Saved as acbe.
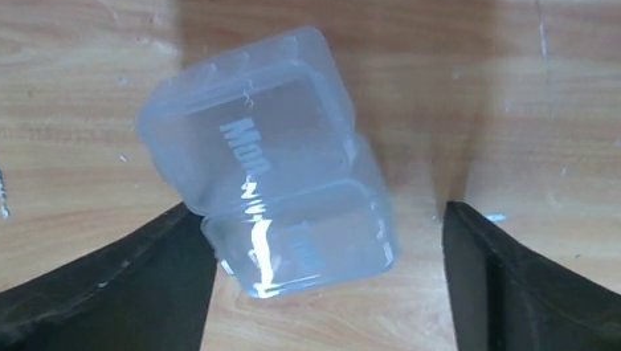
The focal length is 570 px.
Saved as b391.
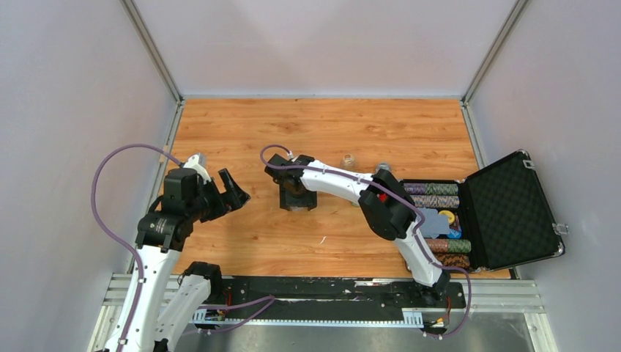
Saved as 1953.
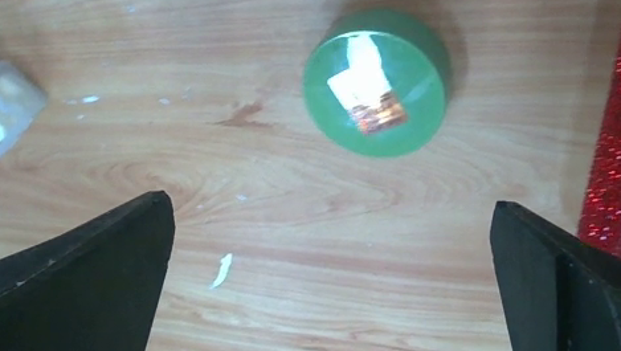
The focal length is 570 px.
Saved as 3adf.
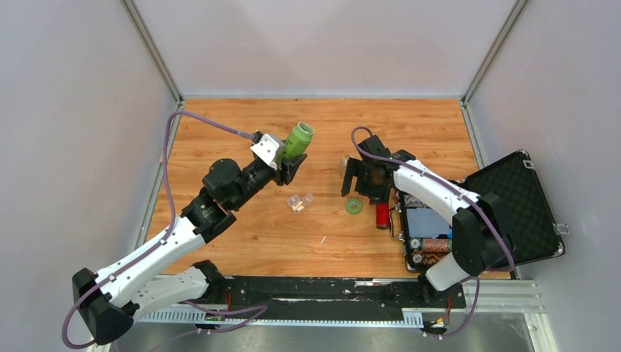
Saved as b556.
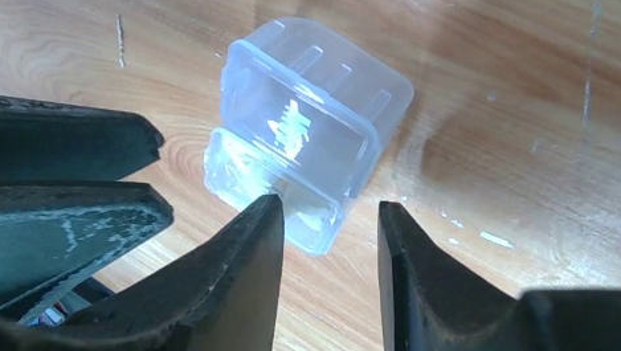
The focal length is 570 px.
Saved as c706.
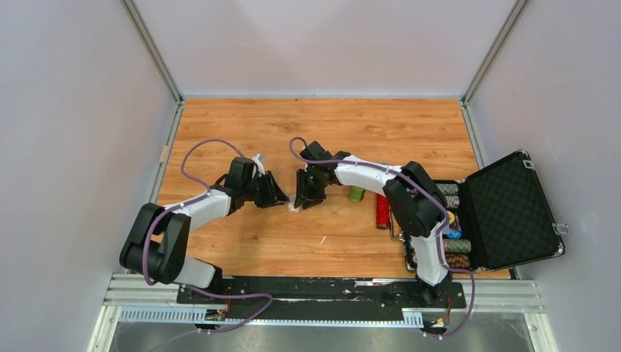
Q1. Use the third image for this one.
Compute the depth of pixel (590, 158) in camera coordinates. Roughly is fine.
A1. 0.19 metres.

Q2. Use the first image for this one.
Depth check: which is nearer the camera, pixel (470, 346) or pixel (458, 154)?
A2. Pixel (470, 346).

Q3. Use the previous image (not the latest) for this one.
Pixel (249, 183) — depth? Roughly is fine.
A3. 0.15 metres.

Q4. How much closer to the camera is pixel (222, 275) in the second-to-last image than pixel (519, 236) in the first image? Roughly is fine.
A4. 0.06 metres.

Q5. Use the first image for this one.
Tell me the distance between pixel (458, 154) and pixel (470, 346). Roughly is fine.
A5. 0.05 metres.

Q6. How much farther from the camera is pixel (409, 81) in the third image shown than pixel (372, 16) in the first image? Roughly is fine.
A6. 0.06 metres.

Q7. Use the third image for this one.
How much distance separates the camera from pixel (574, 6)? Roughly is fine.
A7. 0.17 metres.

